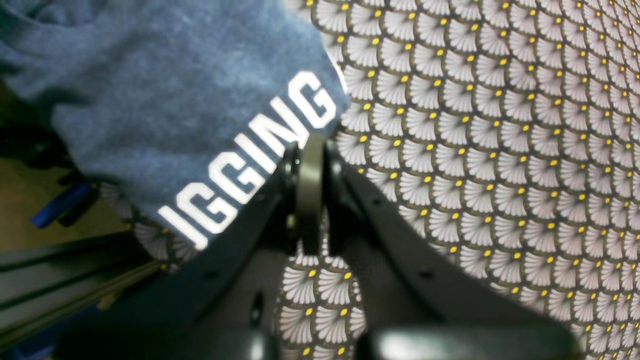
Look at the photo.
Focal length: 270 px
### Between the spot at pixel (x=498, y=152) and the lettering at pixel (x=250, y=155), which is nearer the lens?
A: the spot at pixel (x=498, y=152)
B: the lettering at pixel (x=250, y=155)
B: the lettering at pixel (x=250, y=155)

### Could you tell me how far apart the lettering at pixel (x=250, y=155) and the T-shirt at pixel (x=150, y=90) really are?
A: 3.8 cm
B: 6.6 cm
B: 6.6 cm

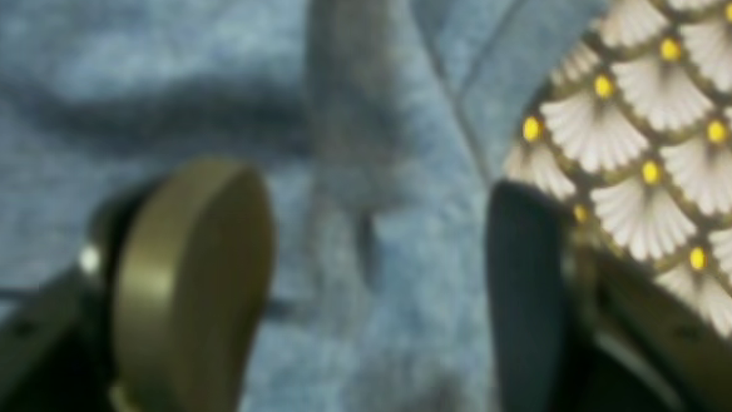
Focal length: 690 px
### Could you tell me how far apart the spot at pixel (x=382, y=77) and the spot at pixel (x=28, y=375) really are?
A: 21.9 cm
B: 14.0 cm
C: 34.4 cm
B: 14.0 cm

